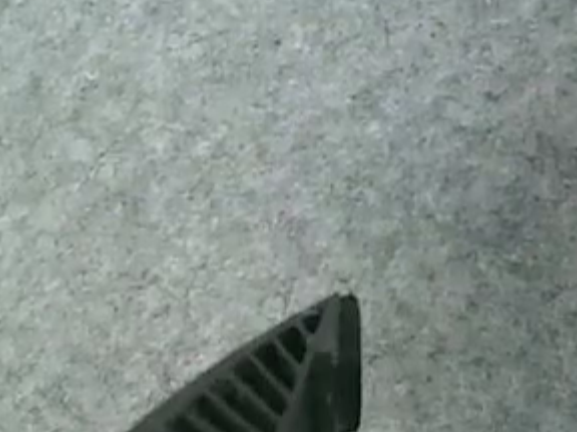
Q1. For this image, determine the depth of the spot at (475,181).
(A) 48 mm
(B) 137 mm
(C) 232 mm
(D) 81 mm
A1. C

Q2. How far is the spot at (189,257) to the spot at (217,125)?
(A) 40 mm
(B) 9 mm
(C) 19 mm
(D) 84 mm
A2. A

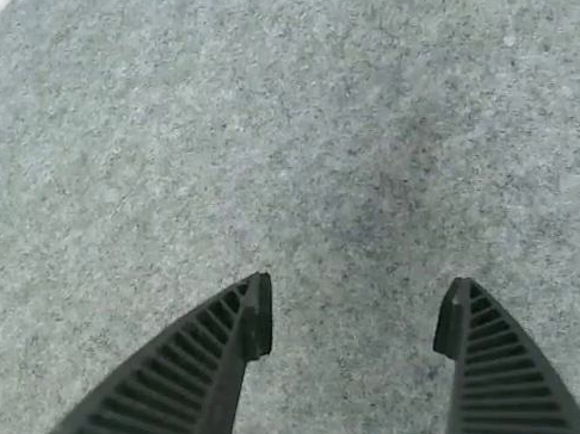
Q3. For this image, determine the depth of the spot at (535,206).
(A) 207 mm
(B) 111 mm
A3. A

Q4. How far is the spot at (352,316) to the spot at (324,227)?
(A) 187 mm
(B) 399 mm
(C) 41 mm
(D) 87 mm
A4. C

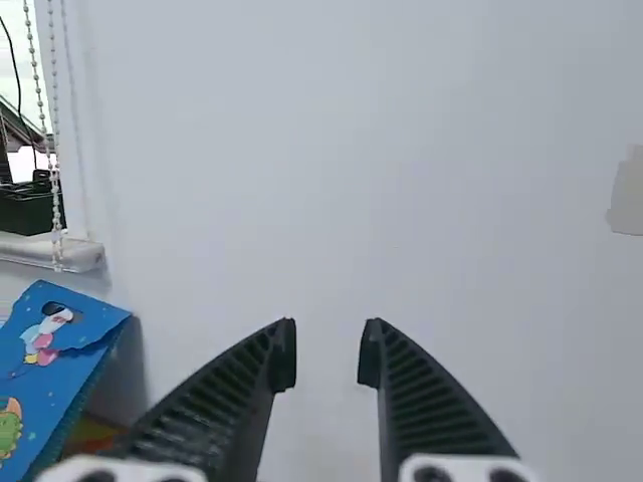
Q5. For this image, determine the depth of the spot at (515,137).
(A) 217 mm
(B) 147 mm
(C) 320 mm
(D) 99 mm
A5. C

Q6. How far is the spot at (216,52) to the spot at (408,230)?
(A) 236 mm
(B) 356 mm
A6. A

